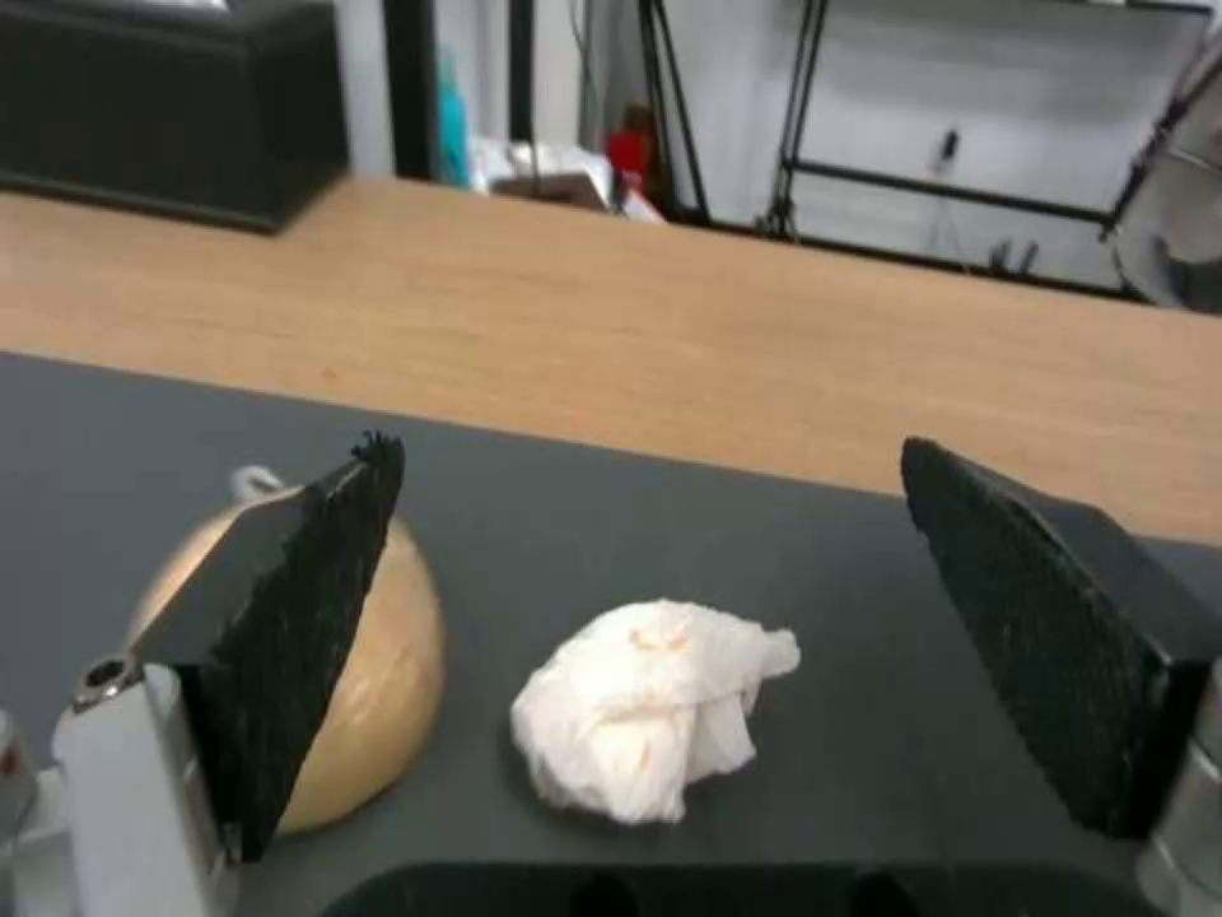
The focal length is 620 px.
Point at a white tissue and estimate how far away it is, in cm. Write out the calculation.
Location: (634, 711)
Edge pixels: (530, 677), (750, 740)
Span in the image = sqrt((750 - 530)**2 + (740 - 677)**2) = 229 px
True span ~ 6.5 cm
Distance = focal length * true span / span in the image = 620 * 6.5 / 229 = 17.6 cm
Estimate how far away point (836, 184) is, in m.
2.553
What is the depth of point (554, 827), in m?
0.177
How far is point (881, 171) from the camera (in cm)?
252.1
